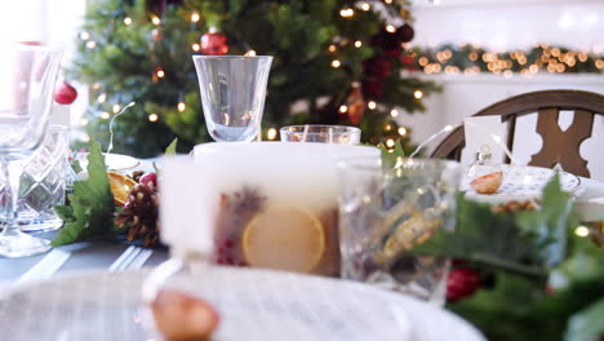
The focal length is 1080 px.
- Between the crystal wine glass at (232, 94) and the glass tumbler at (396, 222), which is further from where the shot was taken?
- The crystal wine glass
- Quick check: width of the glass tumbler at (396, 222)? (Unit: cm)
- Around 8.5 centimetres
- Which one is more in the foreground, the dried orange slice on candle at (284, 240) or the green foliage sprig at (88, 204)?
- The dried orange slice on candle
- gripper aperture needed for the crystal wine glass at (232, 94)? (Unit: cm)
- Around 9.0 centimetres
